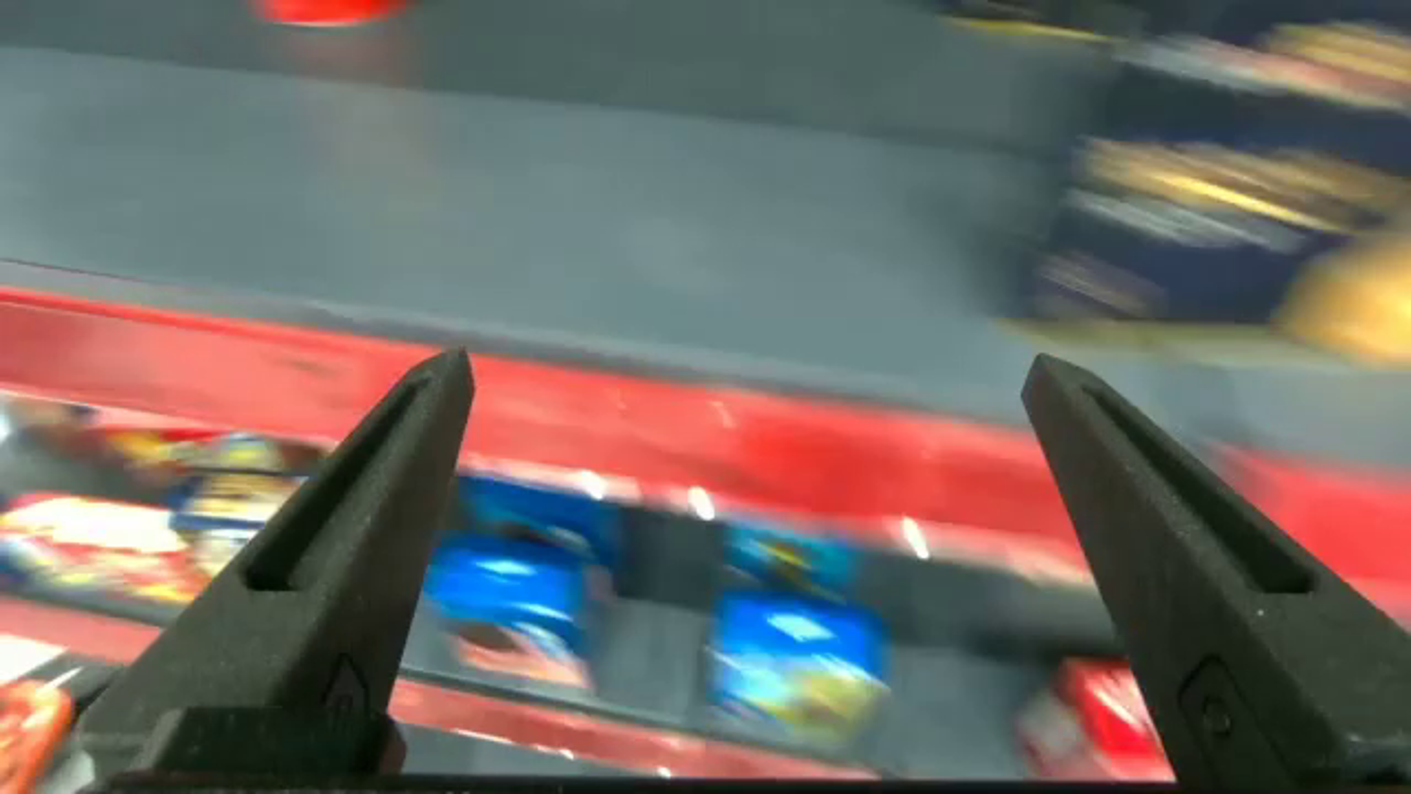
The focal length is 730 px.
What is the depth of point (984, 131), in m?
0.293
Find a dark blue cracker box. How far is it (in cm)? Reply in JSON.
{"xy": [801, 651], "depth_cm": 43.9}
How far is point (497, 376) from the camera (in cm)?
21.9
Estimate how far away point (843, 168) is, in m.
0.278
